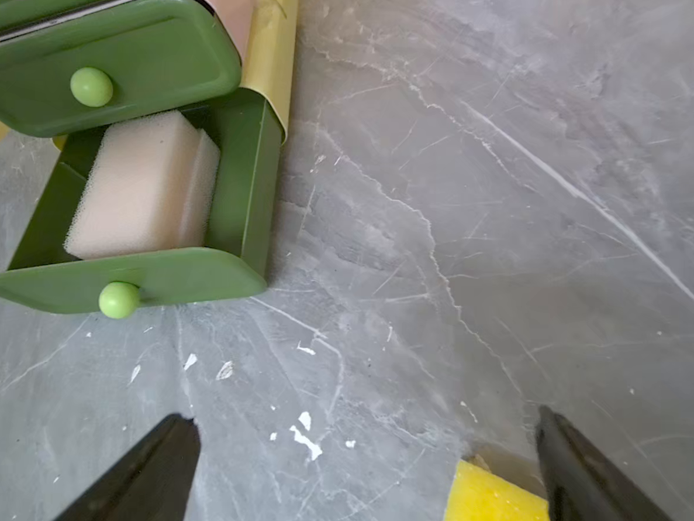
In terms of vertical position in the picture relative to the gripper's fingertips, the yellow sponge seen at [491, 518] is further down.
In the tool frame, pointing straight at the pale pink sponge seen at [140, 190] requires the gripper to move down.
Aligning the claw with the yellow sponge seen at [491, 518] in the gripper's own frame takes 6.2 cm to the right and 11.0 cm down.
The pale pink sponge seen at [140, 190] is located 25.9 cm from the end effector's fingertips.
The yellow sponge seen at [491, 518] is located 13.2 cm from the end effector's fingertips.
